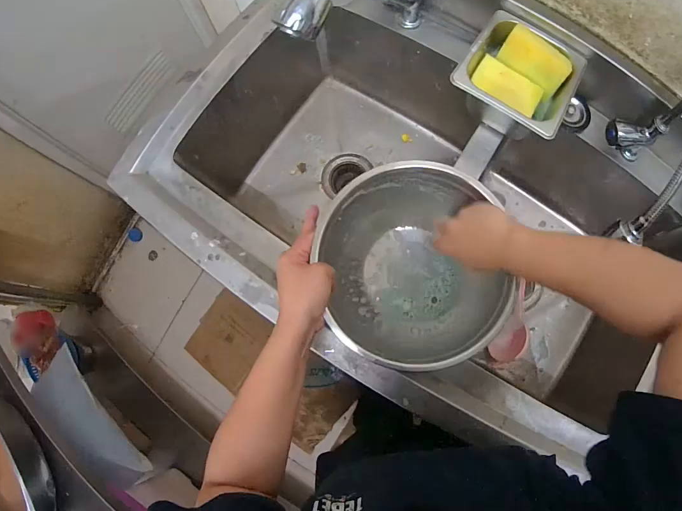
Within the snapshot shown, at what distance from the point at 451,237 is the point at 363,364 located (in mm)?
199

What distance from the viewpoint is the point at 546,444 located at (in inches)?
18.31

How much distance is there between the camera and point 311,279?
401 mm

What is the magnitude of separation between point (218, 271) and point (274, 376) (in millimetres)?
220

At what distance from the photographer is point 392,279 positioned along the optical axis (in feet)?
1.74

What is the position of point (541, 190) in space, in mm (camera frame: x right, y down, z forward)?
(408, -131, 724)

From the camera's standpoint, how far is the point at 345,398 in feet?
4.32

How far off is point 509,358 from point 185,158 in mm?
729

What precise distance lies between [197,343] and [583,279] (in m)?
1.30

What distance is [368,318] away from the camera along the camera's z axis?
1.661ft

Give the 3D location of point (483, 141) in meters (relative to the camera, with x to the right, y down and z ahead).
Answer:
(0.212, -0.170, 0.546)

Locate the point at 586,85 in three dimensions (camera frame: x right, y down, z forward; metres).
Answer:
(0.401, -0.283, 0.515)

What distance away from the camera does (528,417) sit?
477 mm

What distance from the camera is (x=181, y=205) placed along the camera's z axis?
571 mm

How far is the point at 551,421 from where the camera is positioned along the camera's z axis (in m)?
0.47

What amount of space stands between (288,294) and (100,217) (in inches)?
46.96

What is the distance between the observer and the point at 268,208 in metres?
0.87
